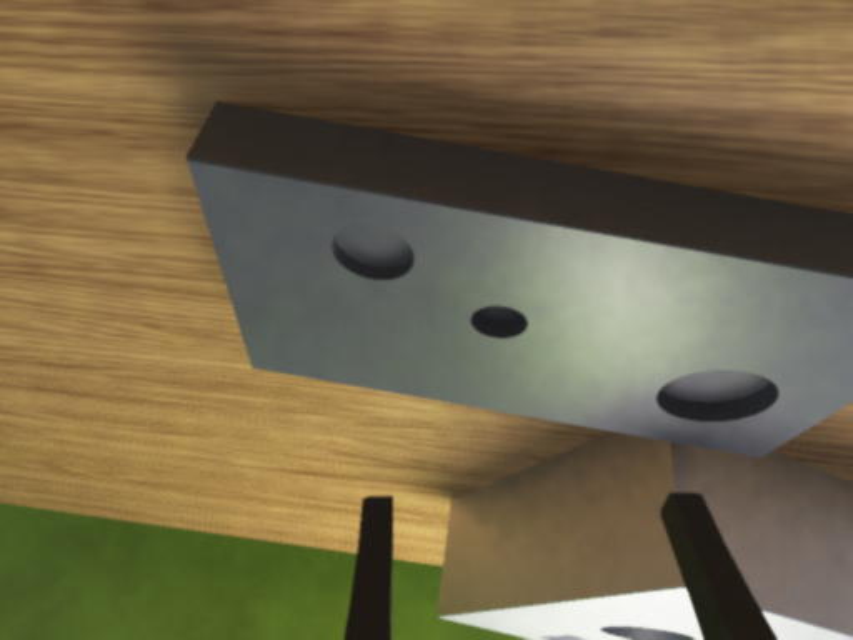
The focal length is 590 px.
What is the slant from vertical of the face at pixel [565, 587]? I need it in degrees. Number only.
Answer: 0
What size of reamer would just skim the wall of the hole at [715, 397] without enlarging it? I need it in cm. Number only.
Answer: 3.2
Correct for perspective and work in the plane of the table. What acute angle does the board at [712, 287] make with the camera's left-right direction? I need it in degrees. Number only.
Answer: 6
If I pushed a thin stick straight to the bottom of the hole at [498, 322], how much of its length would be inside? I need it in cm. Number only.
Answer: 0.6
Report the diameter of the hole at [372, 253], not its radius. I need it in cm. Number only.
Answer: 2.0
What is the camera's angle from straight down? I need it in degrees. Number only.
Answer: 56
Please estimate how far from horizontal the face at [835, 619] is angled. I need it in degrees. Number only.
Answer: 90
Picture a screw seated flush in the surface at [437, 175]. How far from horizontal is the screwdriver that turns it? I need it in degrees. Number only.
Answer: 0
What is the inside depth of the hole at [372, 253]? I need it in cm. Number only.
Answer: 0.4
